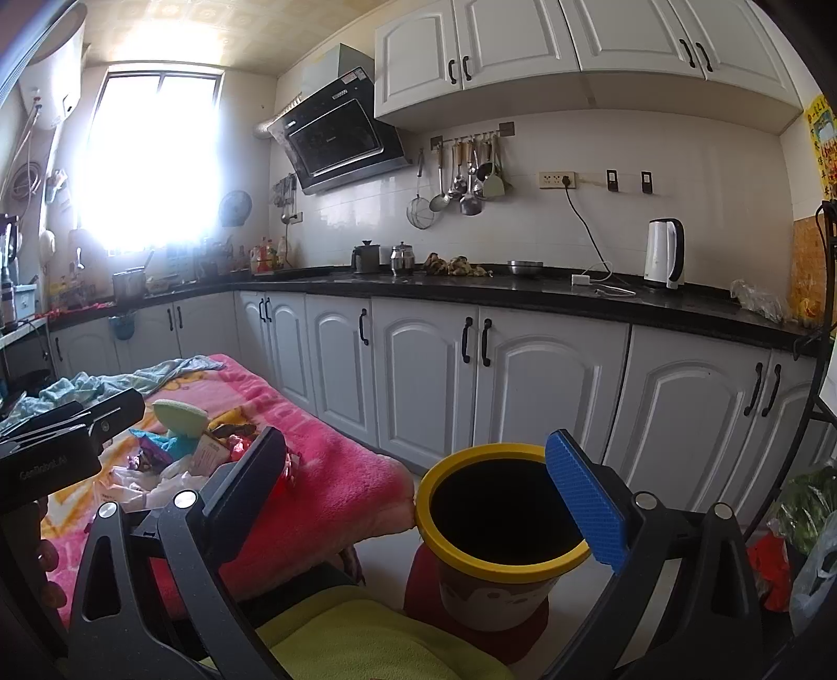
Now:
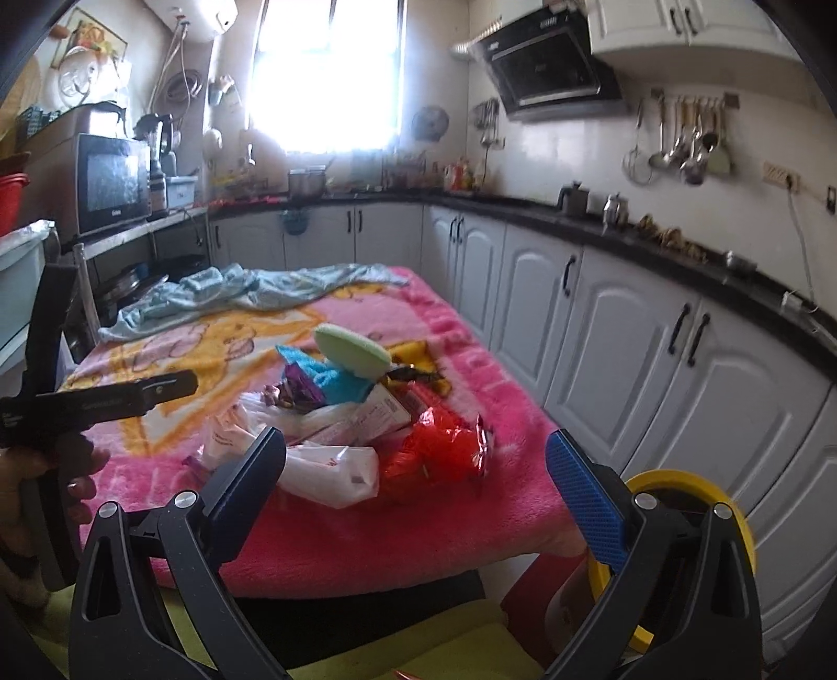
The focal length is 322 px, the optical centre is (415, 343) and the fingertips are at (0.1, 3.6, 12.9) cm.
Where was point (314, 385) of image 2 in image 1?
[162, 450]
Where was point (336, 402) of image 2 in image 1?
[179, 458]
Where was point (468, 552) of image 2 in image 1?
[303, 540]
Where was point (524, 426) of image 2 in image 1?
[323, 445]
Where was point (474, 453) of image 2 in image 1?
[283, 469]
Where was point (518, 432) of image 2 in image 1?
[318, 450]
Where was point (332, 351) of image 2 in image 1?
[168, 421]
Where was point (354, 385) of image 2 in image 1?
[189, 444]
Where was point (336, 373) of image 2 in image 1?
[175, 439]
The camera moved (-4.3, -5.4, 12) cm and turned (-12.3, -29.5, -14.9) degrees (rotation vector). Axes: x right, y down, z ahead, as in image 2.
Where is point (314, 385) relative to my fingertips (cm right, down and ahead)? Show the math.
In image 1: (162, 450)
Lens distortion: too large to triangulate
Depth by eye ≈ 33.4 cm
Right of the camera ≈ -11.0 cm
Down from the camera ≈ 4.6 cm
Offset = (right, down, depth) − fingertips = (-11.0, 4.6, 33.4) − (0.1, 3.6, 12.9) = (-11.1, 1.0, 20.5) cm
Between the fingers? no
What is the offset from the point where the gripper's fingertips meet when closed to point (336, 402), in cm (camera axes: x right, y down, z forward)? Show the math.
In image 1: (179, 458)
Lens distortion: too large to triangulate
Depth by eye ≈ 33.4 cm
Right of the camera ≈ -8.5 cm
Down from the camera ≈ 6.3 cm
Offset = (right, down, depth) − fingertips = (-8.5, 6.3, 33.4) − (0.1, 3.6, 12.9) = (-8.6, 2.7, 20.5) cm
Between the fingers? no
